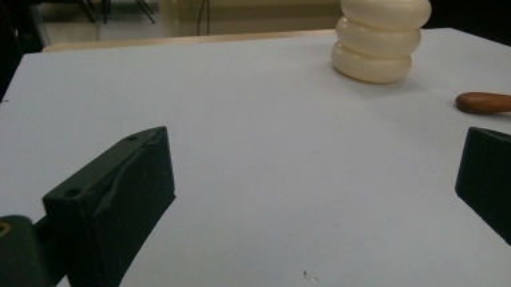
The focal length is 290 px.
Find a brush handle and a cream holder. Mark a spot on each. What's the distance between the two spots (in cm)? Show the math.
Brush handle: pixel (475, 102), depth: about 30.6 cm
Cream holder: pixel (387, 12), depth: about 31.1 cm
Offset in the image plane: about 13.4 cm
Depth offset = 31.1 - 30.6 = 0.5 cm
Straight-line distance = sqrt(offset in the image plane^2 + depth offset^2) = sqrt(13.4^2 + 0.5^2) = 13.4 cm
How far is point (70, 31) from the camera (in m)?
2.504
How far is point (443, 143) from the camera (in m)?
0.260
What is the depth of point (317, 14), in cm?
163.1
